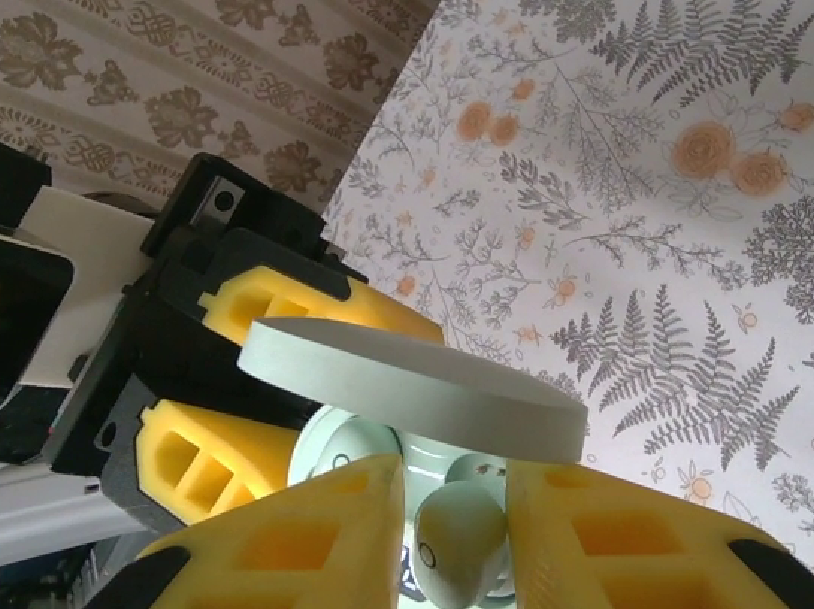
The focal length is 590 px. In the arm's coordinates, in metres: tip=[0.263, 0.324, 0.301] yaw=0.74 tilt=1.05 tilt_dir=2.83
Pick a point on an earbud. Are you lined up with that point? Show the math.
Earbud: pixel (459, 554)
Where the gripper would land if lowered vertically: (455, 478)
Error right in the picture ≈ 0.003 m
Error up in the picture ≈ -0.010 m
Picture right, in the arm's axes = (cos(yaw), sin(yaw)) = (cos(0.74), sin(0.74)) = (0.738, 0.674)
Picture up, in the arm's axes = (-sin(yaw), cos(yaw)) = (-0.674, 0.738)
Move = error right * picture right + error up * picture up = 0.003 * (0.738, 0.674) + (-0.010) * (-0.674, 0.738) = (0.009, -0.005) m
Goal = tip + move = (0.263, 0.324) + (0.009, -0.005) = (0.272, 0.319) m
Length of the move = sqrt(0.009^2 + (-0.005)^2) = 0.010 m
Lined up (within 0.02 m)? 0.010 < 0.02, so yes
